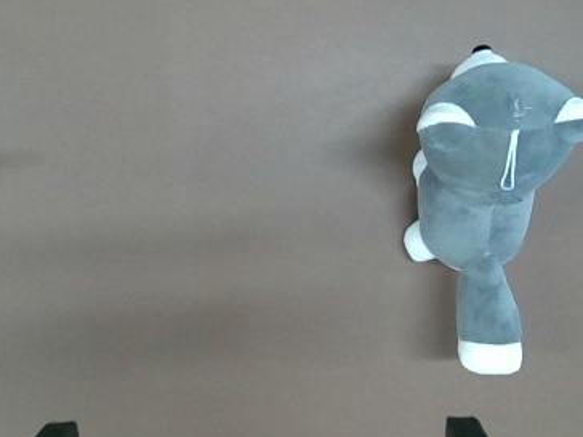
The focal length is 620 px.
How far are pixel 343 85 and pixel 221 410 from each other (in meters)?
0.350

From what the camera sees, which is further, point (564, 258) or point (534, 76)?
point (564, 258)

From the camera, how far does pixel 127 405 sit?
0.640 meters

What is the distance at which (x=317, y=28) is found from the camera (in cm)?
59.5

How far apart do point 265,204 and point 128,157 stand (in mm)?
141

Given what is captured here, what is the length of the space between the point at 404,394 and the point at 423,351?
49mm

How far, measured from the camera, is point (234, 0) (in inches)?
23.35

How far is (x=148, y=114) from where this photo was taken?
606 mm

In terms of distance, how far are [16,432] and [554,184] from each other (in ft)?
1.977

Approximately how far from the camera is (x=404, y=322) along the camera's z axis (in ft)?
2.056

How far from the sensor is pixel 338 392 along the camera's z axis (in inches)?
25.04

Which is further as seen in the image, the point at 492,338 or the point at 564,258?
the point at 564,258

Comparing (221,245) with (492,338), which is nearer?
(492,338)

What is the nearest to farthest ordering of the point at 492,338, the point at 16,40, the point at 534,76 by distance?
the point at 534,76, the point at 492,338, the point at 16,40

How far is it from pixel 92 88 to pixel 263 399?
354mm

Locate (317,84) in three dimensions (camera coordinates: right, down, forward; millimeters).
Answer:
(26, -131, 601)

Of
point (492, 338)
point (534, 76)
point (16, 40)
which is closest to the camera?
point (534, 76)

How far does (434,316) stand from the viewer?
62.5 centimetres

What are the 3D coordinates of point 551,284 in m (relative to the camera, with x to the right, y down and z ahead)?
(0.263, 0.066, 0.620)

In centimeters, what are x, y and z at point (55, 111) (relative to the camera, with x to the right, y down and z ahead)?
(-23.1, -10.5, 60.7)

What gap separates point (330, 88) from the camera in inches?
23.67

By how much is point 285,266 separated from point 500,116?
26.6 centimetres

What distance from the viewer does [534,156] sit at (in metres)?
0.458
